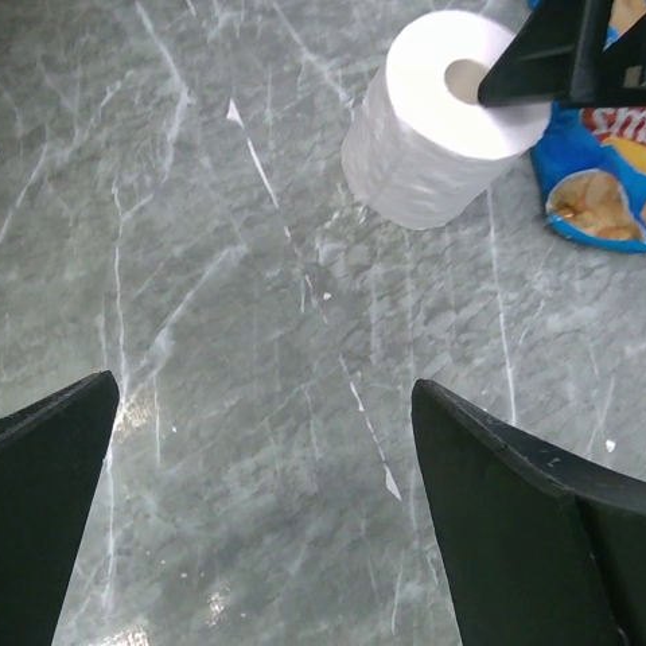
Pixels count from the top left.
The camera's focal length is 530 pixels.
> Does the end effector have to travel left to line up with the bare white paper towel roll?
no
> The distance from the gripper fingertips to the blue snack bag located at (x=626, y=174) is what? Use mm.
~423 mm
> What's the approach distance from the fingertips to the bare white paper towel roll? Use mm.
~210 mm
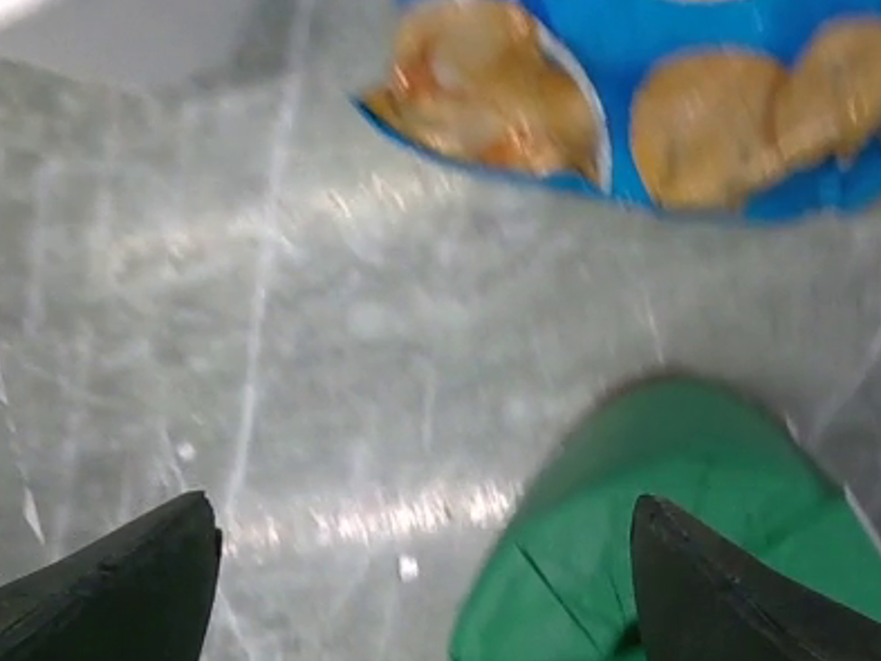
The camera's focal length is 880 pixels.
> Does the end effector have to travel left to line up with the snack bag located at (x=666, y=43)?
no
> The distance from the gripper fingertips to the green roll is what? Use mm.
~98 mm
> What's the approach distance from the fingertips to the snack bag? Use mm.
~191 mm
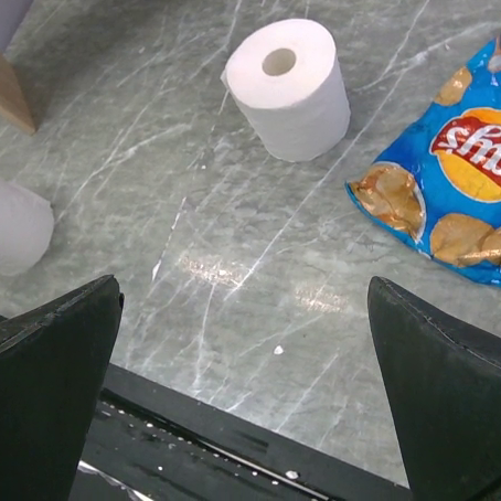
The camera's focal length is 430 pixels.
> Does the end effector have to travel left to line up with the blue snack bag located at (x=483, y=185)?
no
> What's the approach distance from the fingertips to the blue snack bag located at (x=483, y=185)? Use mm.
~209 mm
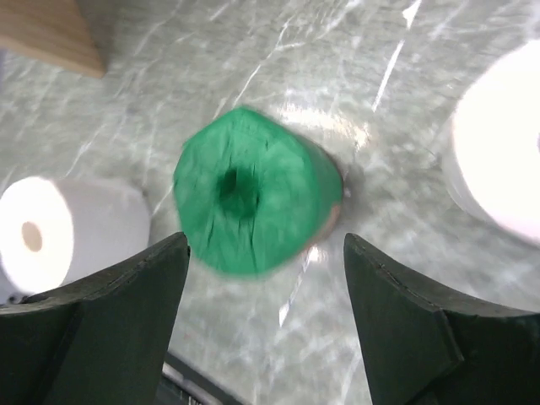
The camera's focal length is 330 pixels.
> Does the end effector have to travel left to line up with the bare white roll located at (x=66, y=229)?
yes
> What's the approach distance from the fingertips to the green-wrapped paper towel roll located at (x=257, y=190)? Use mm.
~65 mm
